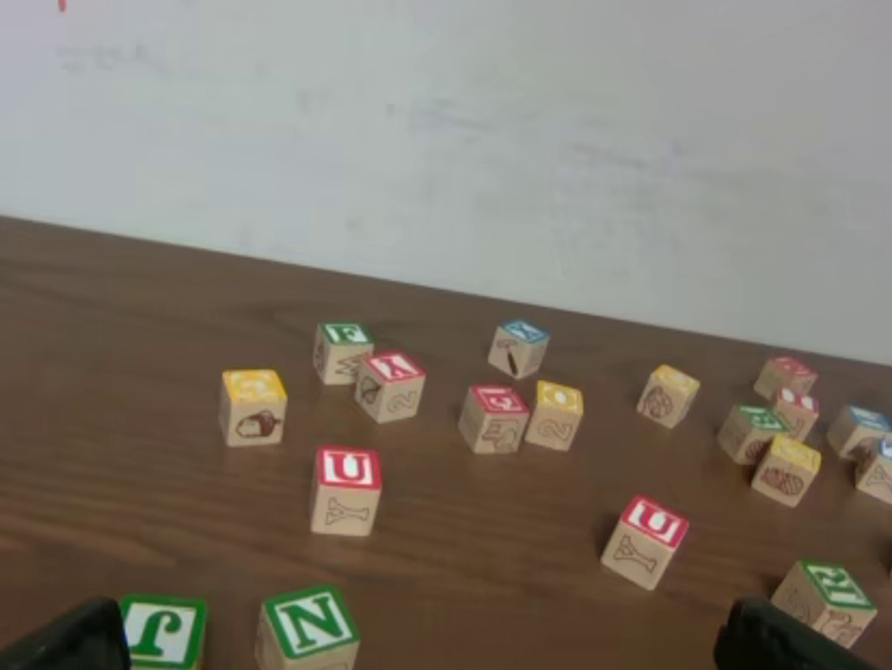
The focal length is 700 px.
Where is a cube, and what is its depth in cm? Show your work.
Pixel: (651, 530)
Edges: (625, 575), (662, 509)
Size in pixels = √((662 − 625)² + (575 − 509)²) = 76 px
True size ≈ 3.9 cm
Distance = focal length × true size / size in pixels = 700 × 3.9 / 76 = 35.9 cm
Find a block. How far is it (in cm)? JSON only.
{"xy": [309, 636], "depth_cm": 25.5}
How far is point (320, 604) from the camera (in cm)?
26.9
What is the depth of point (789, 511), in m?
0.446
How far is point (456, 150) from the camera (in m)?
0.569
